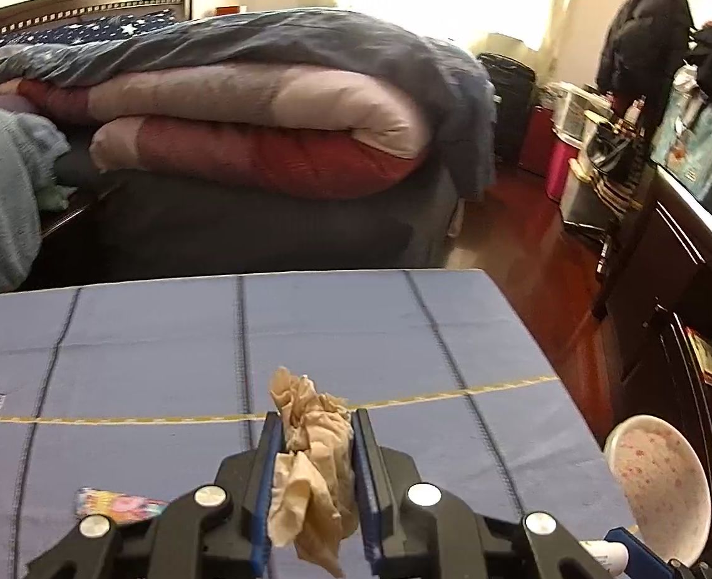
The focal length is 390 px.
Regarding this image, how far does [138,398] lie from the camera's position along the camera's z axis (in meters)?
0.229

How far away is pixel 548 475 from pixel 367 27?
0.484 metres

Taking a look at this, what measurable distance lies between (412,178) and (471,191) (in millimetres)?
76

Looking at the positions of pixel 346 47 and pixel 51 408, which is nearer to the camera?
pixel 51 408

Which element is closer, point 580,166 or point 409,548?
point 409,548

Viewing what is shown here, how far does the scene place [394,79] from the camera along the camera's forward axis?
38.8cm

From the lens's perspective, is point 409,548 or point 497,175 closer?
point 409,548

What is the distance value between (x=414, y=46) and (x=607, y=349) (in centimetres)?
115.0

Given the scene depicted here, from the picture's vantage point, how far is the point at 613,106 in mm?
1202

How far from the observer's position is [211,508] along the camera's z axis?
0.065 m

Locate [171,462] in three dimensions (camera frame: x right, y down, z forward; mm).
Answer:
(-112, 105, 199)

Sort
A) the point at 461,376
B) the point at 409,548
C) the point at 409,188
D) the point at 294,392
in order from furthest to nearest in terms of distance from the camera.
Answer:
1. the point at 409,188
2. the point at 461,376
3. the point at 294,392
4. the point at 409,548

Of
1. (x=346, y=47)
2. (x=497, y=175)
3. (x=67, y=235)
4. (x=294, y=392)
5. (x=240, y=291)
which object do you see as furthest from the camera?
(x=497, y=175)

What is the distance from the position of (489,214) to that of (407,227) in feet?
4.744

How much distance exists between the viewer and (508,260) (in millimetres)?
1460

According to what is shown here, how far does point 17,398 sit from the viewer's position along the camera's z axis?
0.653 ft

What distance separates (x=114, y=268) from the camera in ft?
2.154

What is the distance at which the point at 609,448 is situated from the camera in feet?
1.125

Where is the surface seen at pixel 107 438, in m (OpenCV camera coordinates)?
(-0.162, 0.096, 0.199)

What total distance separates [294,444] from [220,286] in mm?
259

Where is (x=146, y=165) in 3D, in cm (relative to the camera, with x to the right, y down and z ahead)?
(-31.4, -19.8, 50.6)

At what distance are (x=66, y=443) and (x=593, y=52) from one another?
3.184 metres

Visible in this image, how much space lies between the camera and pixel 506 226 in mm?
1689
